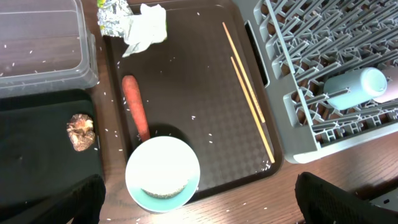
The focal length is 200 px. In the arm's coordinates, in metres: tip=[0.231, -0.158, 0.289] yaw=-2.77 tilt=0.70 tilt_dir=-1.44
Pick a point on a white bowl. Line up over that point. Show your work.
White bowl: pixel (163, 174)
Spot straight below the gripper: (168, 163)
Error right in the image ≈ -0.008 m
Error up in the image ≈ -0.020 m
Image right, in the arm's axes = (cos(yaw), sin(yaw)) = (cos(-2.77), sin(-2.77)) = (-0.932, -0.363)
Image up, in the arm's axes = (-sin(yaw), cos(yaw)) = (0.363, -0.932)
Move = error right * image right + error up * image up = -0.008 * (-0.932, -0.363) + (-0.020) * (0.363, -0.932) = (0.000, 0.022) m
Target = tip + move = (0.231, -0.158) + (0.000, 0.022) = (0.231, -0.136) m
Distance to move = sqrt(0.000^2 + 0.022^2) = 0.022 m
Lined up before moving (within 0.02 m)? 0.022 >= 0.02, so no
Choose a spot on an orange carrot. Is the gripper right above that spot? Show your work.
Orange carrot: pixel (134, 107)
Spot straight below the gripper: (168, 163)
Error right in the image ≈ -0.063 m
Error up in the image ≈ 0.097 m
Image right, in the arm's axes = (cos(yaw), sin(yaw)) = (cos(-2.77), sin(-2.77)) = (-0.932, -0.363)
Image up, in the arm's axes = (-sin(yaw), cos(yaw)) = (0.363, -0.932)
Move = error right * image right + error up * image up = -0.063 * (-0.932, -0.363) + 0.097 * (0.363, -0.932) = (0.094, -0.068) m
Target = tip + move = (0.231, -0.158) + (0.094, -0.068) = (0.325, -0.226) m
Distance to move = sqrt(0.094^2 + (-0.068)^2) = 0.116 m
Lined up (within 0.02 m)? 0.116 >= 0.02, so no
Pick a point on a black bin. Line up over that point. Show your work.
Black bin: pixel (37, 162)
Spot straight below the gripper: (168, 163)
Error right in the image ≈ -0.218 m
Error up in the image ≈ -0.001 m
Image right, in the arm's axes = (cos(yaw), sin(yaw)) = (cos(-2.77), sin(-2.77)) = (-0.932, -0.363)
Image up, in the arm's axes = (-sin(yaw), cos(yaw)) = (0.363, -0.932)
Move = error right * image right + error up * image up = -0.218 * (-0.932, -0.363) + (-0.001) * (0.363, -0.932) = (0.203, 0.080) m
Target = tip + move = (0.231, -0.158) + (0.203, 0.080) = (0.434, -0.078) m
Distance to move = sqrt(0.203^2 + 0.080^2) = 0.218 m
Lined up before moving (within 0.02 m)? 0.218 >= 0.02, so no
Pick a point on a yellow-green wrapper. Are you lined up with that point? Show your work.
Yellow-green wrapper: pixel (113, 13)
Spot straight below the gripper: (168, 163)
Error right in the image ≈ -0.112 m
Error up in the image ≈ 0.264 m
Image right, in the arm's axes = (cos(yaw), sin(yaw)) = (cos(-2.77), sin(-2.77)) = (-0.932, -0.363)
Image up, in the arm's axes = (-sin(yaw), cos(yaw)) = (0.363, -0.932)
Move = error right * image right + error up * image up = -0.112 * (-0.932, -0.363) + 0.264 * (0.363, -0.932) = (0.200, -0.205) m
Target = tip + move = (0.231, -0.158) + (0.200, -0.205) = (0.431, -0.363) m
Distance to move = sqrt(0.200^2 + (-0.205)^2) = 0.286 m
Lined up (within 0.02 m)? 0.286 >= 0.02, so no
